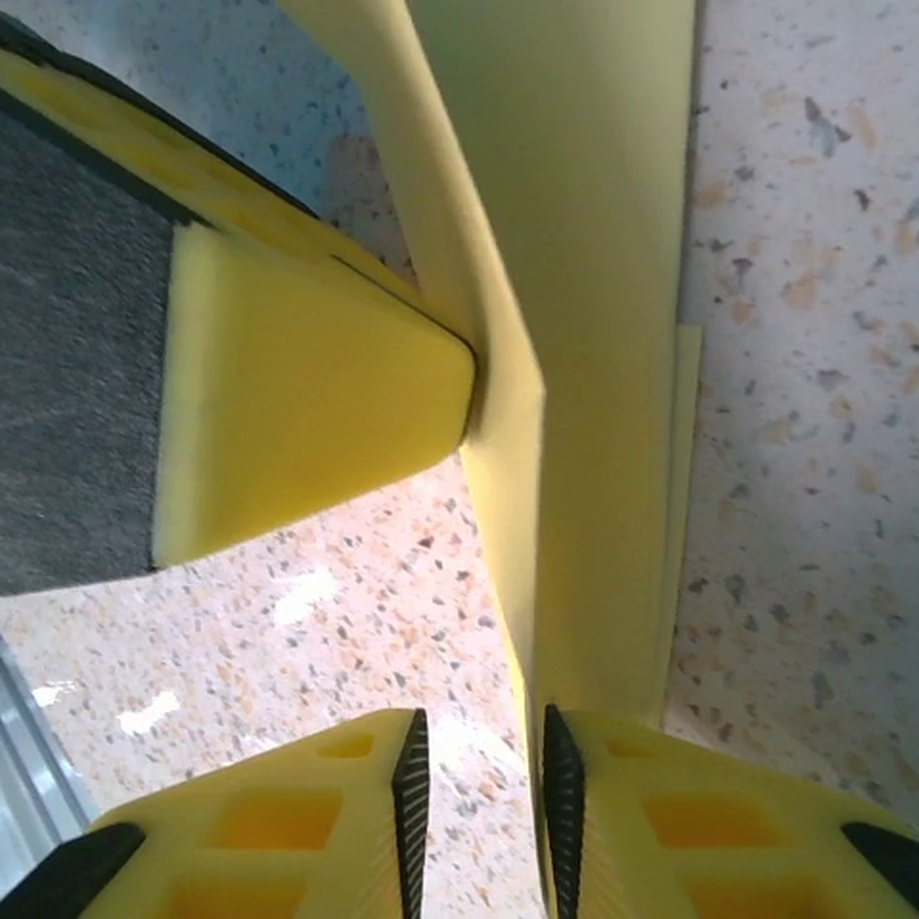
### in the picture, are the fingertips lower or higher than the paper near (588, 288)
lower

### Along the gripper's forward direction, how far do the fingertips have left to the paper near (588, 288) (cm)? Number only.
2.9

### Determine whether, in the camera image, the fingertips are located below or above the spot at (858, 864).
above

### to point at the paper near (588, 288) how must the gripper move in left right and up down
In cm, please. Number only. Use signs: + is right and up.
(+1.3, +5.0)

